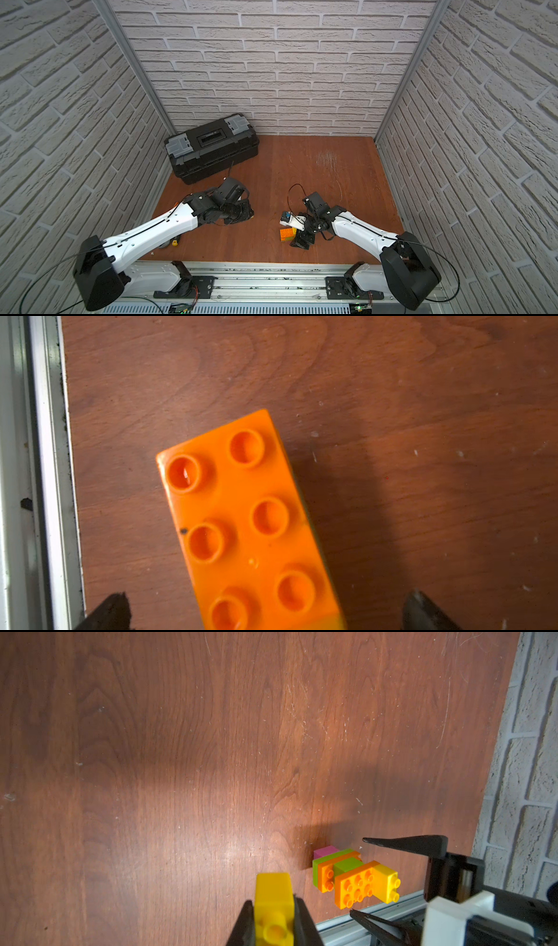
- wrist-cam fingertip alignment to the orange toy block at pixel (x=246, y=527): 0.6 centimeters to the left, 3.2 centimeters up
